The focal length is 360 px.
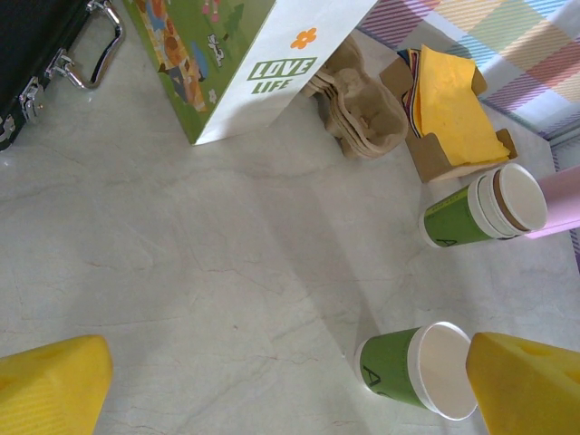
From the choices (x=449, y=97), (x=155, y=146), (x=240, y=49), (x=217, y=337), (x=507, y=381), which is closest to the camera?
(x=507, y=381)

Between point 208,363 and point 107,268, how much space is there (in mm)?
131

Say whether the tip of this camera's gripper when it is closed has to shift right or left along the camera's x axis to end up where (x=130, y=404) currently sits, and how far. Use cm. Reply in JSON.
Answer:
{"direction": "left", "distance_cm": 13.2}

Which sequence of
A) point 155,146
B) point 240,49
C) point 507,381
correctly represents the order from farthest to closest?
1. point 155,146
2. point 240,49
3. point 507,381

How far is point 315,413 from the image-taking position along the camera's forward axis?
0.375m

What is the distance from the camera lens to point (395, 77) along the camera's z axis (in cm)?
58.5

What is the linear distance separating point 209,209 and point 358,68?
29.0cm

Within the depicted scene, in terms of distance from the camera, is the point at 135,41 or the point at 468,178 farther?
the point at 468,178

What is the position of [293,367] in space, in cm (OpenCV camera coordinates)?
(0.9, 15.9, 37.8)

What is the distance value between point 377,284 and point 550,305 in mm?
409

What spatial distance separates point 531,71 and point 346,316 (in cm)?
66.3

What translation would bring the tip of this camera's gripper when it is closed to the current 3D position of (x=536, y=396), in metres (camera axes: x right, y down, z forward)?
(0.049, 0.000, -0.024)

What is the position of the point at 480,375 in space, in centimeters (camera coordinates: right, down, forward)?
(4.9, 3.9, 8.8)

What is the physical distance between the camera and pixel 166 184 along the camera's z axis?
37.6cm

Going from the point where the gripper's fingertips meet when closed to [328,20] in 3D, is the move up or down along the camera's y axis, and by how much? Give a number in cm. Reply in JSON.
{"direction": "up", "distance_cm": 19.9}

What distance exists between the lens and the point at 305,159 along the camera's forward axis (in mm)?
476

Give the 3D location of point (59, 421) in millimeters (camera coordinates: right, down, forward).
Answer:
(-47, 43, 74)

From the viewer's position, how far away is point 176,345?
332 millimetres

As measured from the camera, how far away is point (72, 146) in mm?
343

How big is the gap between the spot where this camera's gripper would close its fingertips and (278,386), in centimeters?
30.6

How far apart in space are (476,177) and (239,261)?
0.499m

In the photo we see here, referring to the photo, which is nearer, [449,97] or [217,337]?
[217,337]

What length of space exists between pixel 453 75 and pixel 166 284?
60.3cm

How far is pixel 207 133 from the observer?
0.390 m

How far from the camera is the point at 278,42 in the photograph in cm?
28.8

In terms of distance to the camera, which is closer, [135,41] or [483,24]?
[135,41]

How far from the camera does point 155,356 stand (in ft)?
1.053
